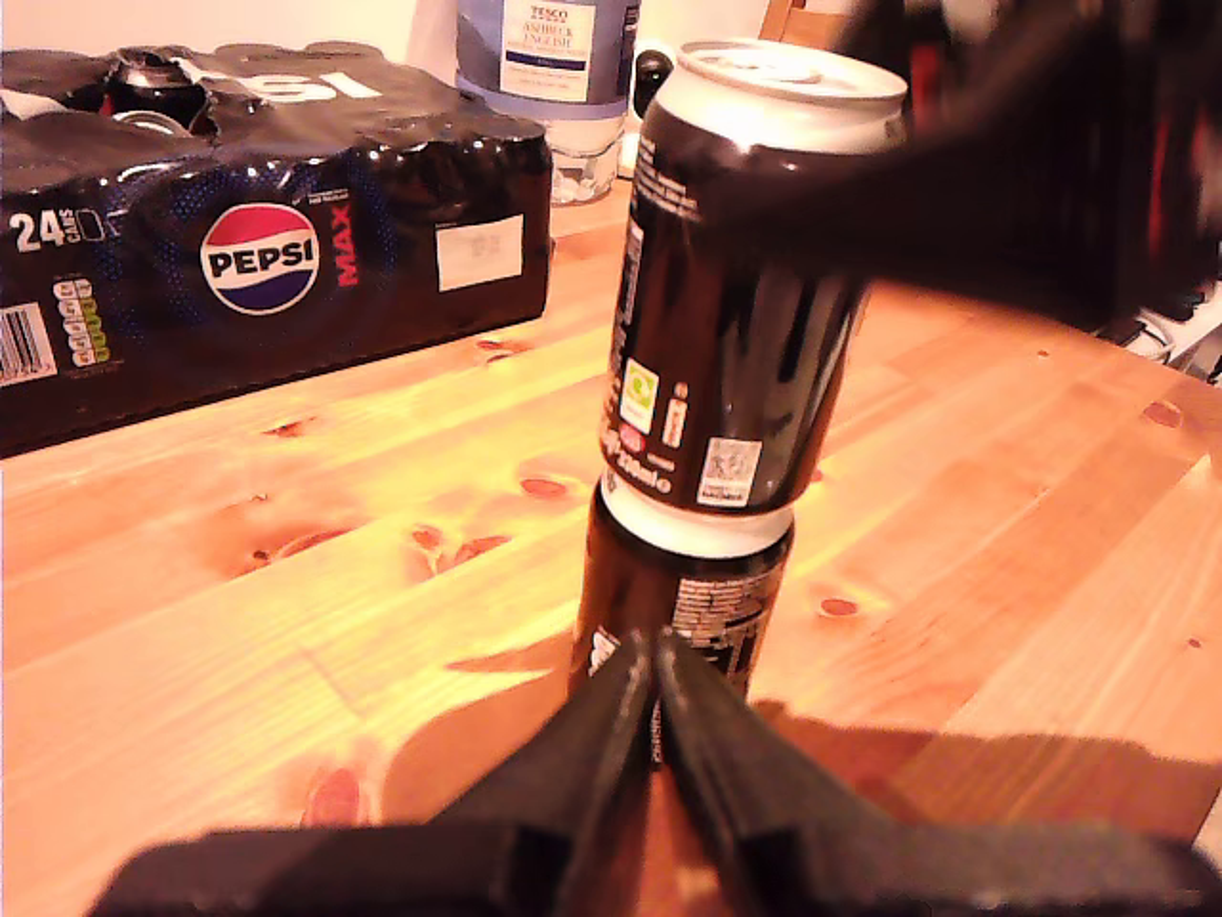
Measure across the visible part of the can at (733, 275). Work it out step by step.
Physical size ≈ 5.6 cm
Endpoints: (627, 251), (860, 305)
Apparent size = √((860 − 627)² + (305 − 251)²) = 239 px
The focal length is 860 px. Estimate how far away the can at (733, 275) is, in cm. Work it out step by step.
Distance = focal length × physical size / apparent size = 860 × 5.6 / 239 = 20.2 cm
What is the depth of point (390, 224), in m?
0.475
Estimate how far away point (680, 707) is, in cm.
10.5
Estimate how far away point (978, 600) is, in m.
0.402
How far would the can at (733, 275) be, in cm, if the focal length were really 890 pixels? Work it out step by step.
Distance = focal length × physical size / apparent size = 890 × 5.6 / 239 = 20.9 cm
